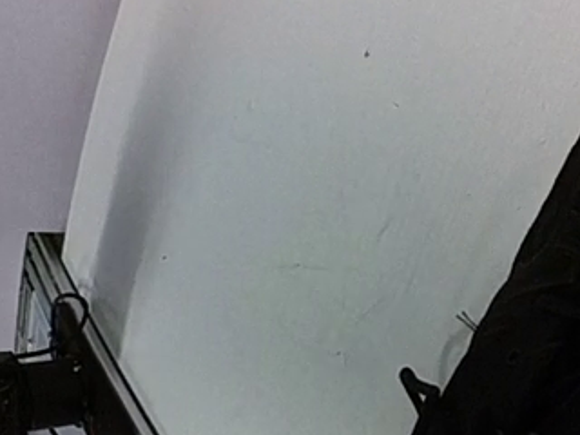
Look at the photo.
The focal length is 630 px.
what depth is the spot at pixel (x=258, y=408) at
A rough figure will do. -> 367 mm
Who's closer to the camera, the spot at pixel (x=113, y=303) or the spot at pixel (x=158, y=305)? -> the spot at pixel (x=158, y=305)
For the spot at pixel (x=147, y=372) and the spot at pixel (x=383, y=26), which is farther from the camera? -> the spot at pixel (x=147, y=372)
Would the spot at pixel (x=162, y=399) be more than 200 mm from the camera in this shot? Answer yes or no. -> yes
